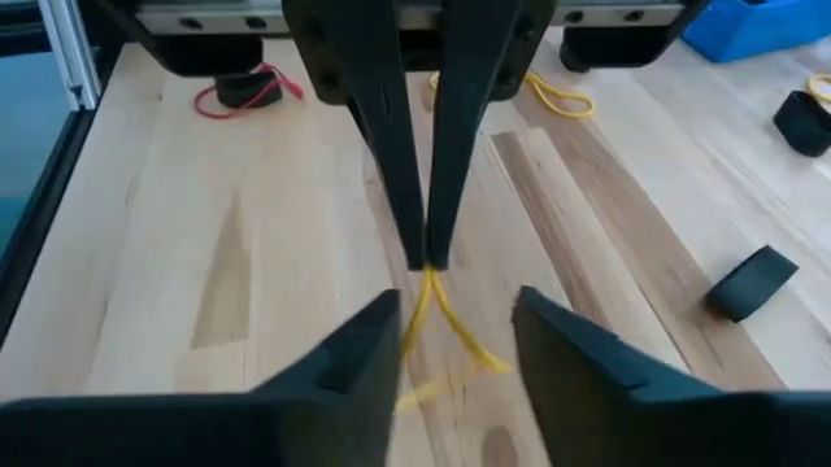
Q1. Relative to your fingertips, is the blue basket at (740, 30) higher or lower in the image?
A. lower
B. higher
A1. B. higher

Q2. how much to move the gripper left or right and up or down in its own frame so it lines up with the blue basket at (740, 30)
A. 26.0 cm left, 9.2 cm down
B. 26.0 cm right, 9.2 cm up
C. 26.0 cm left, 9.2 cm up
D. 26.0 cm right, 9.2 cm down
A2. B. 26.0 cm right, 9.2 cm up

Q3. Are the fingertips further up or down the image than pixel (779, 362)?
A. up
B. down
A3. A. up

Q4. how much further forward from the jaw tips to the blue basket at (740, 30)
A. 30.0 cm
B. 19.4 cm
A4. A. 30.0 cm

